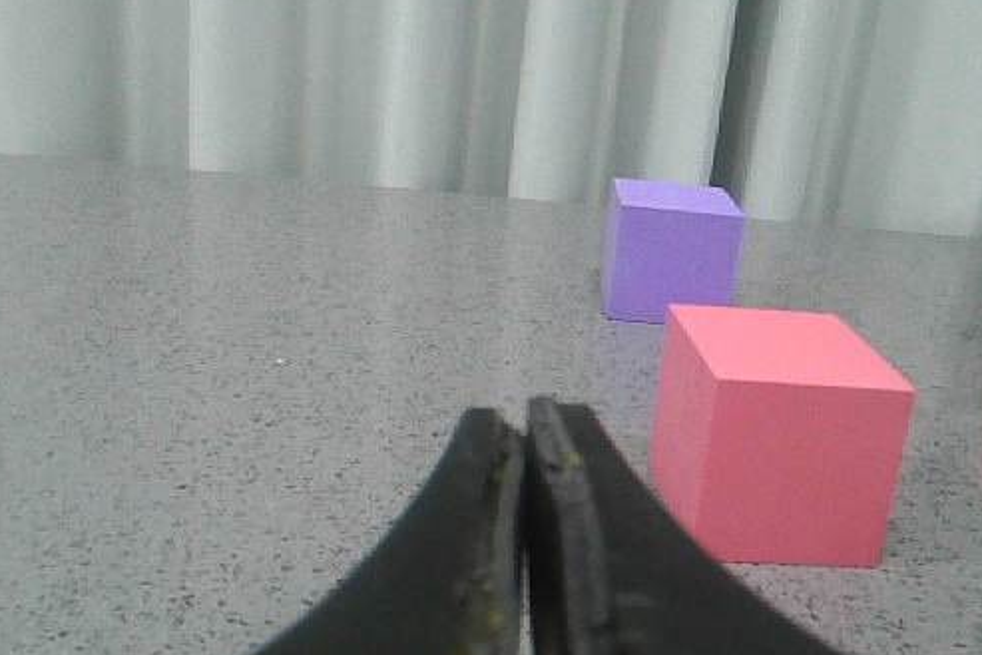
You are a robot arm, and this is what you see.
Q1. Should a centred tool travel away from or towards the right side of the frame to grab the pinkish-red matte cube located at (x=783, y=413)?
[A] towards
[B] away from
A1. [A]

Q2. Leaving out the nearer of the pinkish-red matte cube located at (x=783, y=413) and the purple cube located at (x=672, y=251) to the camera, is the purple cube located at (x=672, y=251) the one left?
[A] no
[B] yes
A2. [B]

